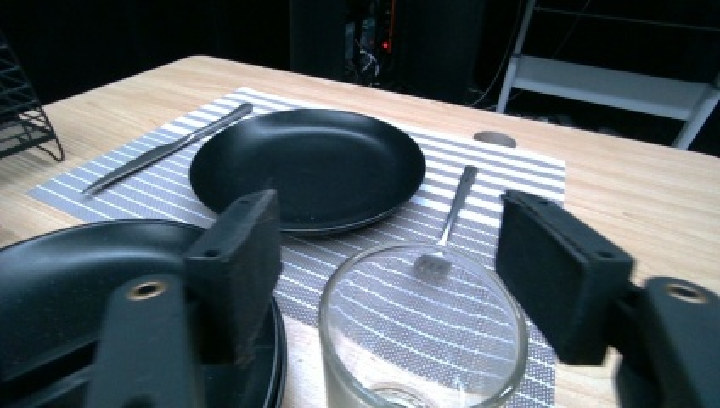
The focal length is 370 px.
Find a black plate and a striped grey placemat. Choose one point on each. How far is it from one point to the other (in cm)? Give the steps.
Black plate: pixel (340, 164), depth ≈ 36.7 cm
Striped grey placemat: pixel (153, 194), depth ≈ 33.5 cm
Difference in the image plane ≈ 17.2 cm
Depth difference = 36.7 - 33.5 = 3.2 cm
Total distance = sqrt(difference in the image plane^2 + depth difference^2) = sqrt(17.2^2 + 3.2^2) = 17.5 cm
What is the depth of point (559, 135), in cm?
45.5
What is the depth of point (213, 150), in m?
0.35
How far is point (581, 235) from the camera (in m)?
0.07
